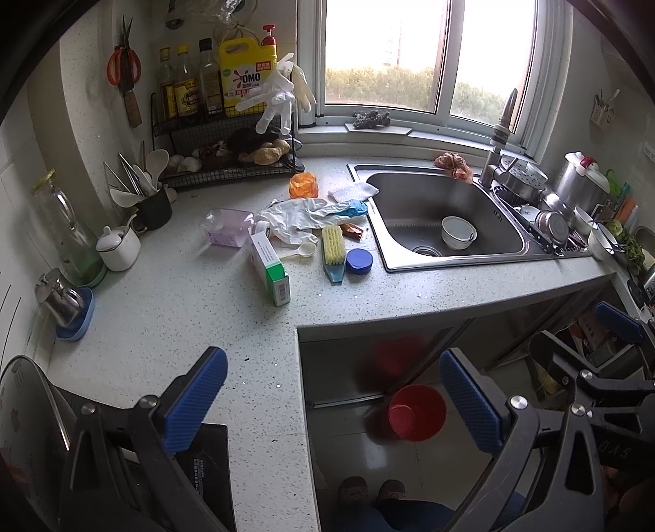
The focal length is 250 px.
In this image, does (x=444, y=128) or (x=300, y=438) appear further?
(x=444, y=128)

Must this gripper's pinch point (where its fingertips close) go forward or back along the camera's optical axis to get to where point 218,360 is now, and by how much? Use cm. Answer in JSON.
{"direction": "back", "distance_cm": 3.1}

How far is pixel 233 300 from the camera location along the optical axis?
0.367 m

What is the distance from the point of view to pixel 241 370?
0.971 feet

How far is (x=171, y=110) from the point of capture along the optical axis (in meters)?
0.443

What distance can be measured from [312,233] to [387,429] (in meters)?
0.758

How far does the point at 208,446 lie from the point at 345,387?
55.6cm

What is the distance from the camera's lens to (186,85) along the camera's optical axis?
0.405m

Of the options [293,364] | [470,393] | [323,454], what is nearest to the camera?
[470,393]

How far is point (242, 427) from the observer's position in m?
0.247

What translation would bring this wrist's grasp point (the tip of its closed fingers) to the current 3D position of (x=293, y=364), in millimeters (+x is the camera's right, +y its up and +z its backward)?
(-48, -82, -176)

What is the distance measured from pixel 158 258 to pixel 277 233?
0.857 ft

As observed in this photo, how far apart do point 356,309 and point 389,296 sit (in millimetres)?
57

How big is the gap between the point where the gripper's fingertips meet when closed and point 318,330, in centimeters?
22.8

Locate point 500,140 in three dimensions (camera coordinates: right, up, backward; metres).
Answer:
(0.387, 0.306, -0.412)

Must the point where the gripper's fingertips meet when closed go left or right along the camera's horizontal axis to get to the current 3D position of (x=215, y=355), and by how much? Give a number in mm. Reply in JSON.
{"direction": "left", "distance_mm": 51}

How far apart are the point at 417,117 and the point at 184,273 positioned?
85.6 cm

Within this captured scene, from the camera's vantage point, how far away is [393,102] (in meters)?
0.701

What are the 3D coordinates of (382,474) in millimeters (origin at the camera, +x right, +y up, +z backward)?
(208, -811, -756)

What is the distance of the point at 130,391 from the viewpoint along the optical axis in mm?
250

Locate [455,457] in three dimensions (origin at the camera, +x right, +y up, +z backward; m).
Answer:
(0.542, -0.801, -0.776)

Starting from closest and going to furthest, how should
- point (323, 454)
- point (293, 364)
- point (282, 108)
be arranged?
point (293, 364), point (282, 108), point (323, 454)

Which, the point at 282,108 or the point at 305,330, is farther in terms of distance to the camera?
the point at 282,108

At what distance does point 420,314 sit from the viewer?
361 mm

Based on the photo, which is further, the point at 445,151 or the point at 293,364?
the point at 445,151

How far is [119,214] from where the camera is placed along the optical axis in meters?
0.419

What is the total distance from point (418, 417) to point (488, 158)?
3.235 feet
